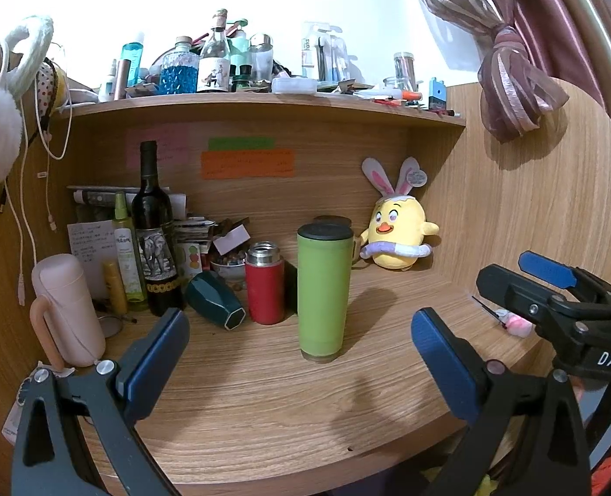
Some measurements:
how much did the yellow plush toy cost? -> i can't tell its price from the photo.
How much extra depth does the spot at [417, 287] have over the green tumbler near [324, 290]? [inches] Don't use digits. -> ten inches
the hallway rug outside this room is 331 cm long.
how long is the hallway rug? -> the hallway rug is 331 cm long.
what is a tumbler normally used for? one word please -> drinking
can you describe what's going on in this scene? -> a curved wooden desk with a shelf above it holds bottles, tumblers, papers and a yellow plush toy with bunny ears. dark gripper arms with blue pads reach in from the lower left and the right. a gathered, shiny curtain hangs at the top right.
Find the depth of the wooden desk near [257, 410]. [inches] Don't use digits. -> ten inches
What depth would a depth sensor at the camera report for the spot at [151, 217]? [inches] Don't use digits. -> fourteen inches
